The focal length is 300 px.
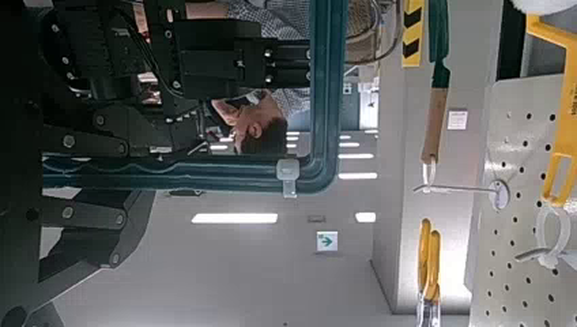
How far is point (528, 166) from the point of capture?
0.308m

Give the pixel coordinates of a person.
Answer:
(259, 130)

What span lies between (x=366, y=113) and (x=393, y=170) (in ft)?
7.602

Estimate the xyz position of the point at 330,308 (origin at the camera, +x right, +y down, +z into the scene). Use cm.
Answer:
(35.7, 127.6, 264.8)

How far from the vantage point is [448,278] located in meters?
2.255

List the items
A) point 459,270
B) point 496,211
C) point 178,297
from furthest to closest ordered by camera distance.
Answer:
point 178,297, point 459,270, point 496,211

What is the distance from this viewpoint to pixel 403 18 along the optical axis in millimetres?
1956

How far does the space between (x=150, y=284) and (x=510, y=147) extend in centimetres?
356.1

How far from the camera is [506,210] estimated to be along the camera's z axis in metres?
0.344

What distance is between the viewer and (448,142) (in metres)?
1.974

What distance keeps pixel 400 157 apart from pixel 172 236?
288.7 centimetres

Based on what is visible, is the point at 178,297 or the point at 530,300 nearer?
the point at 530,300

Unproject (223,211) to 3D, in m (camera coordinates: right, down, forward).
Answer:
(-0.881, 0.596, 3.920)

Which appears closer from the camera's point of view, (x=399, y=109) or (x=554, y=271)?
(x=554, y=271)

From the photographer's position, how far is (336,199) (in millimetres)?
3835

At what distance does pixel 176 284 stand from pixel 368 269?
79.09 inches

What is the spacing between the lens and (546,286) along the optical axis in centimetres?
29.2

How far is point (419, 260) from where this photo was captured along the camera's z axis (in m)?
0.396
